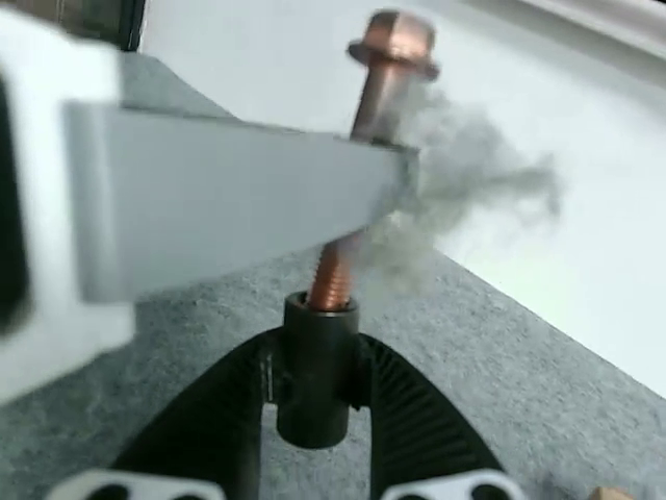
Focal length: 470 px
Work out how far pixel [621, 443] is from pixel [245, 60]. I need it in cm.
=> 54.0 centimetres
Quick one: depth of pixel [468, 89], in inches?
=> 17.1 inches
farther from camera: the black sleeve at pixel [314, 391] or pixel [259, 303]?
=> Pixel [259, 303]
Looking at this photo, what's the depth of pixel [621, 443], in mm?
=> 337 millimetres
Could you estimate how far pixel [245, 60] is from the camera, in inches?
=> 22.5 inches
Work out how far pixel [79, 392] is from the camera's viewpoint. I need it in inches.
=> 8.6 inches
